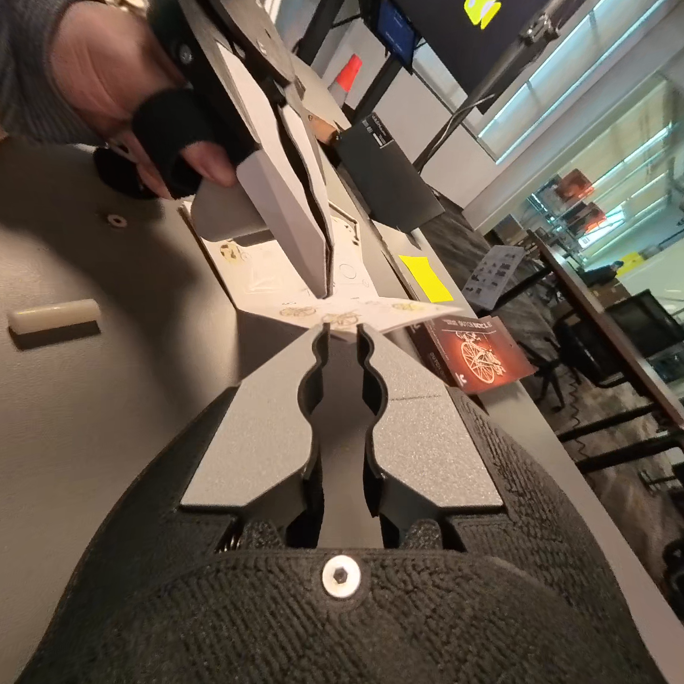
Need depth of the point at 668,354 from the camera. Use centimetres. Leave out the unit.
495.1
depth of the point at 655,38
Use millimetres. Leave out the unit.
3643
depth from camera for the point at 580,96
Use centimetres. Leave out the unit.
409.7
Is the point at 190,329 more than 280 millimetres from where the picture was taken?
No
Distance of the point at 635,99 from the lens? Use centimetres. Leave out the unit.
394.3
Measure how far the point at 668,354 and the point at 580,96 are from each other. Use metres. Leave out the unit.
3.976
